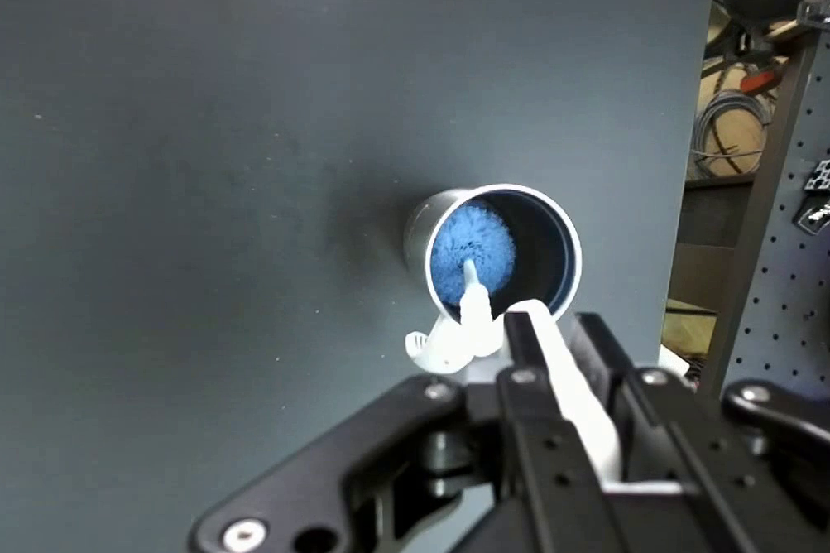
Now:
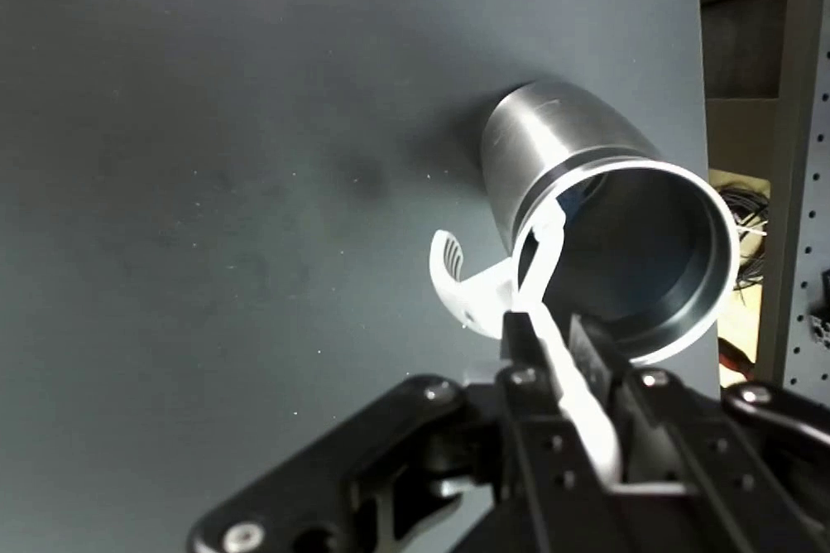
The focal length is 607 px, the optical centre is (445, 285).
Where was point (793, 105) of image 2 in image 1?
[748, 240]
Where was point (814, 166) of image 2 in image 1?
[756, 292]
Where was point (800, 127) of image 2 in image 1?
[749, 256]
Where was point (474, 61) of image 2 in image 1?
[514, 124]
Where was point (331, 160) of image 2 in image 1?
[383, 160]
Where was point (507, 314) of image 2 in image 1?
moved
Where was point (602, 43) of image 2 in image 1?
[612, 142]
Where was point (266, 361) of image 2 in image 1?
[271, 305]
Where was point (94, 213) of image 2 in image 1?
[188, 140]
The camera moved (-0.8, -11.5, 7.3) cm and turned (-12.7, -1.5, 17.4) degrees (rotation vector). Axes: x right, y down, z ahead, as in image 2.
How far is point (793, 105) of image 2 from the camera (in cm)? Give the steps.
Same point in image 1: (748, 240)
Lens distortion: small
With the camera's turn undone = (748, 240) rotated by (12.7, 1.5, -17.4) degrees = (736, 1)
Disparity in y = 1 − 105 = -104 px
Pixels from centre = 1 − 285 = -284 px
Depth = (focal length × move down − pixels from centre × move ahead) ÷ disparity = (607 × (-11.5) − (-284) × 7.3) ÷ (-104) = (-6980.5 − (-2073.2)) ÷ (-104) = -4907.3 ÷ (-104) = 47.2 cm
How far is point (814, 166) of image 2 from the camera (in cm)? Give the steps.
Same point in image 1: (756, 292)
Lens distortion: small
With the camera's turn undone = (756, 292) rotated by (12.7, 1.5, -17.4) degrees = (755, 54)
Disparity in y = 54 − 166 = -112 px
Pixels from centre = 54 − 285 = -231 px
Depth = (focal length × move down − pixels from centre × move ahead) ÷ disparity = (607 × (-11.5) − (-231) × 7.3) ÷ (-112) = (-6980.5 − (-1686.3)) ÷ (-112) = -5294.2 ÷ (-112) = 47.3 cm
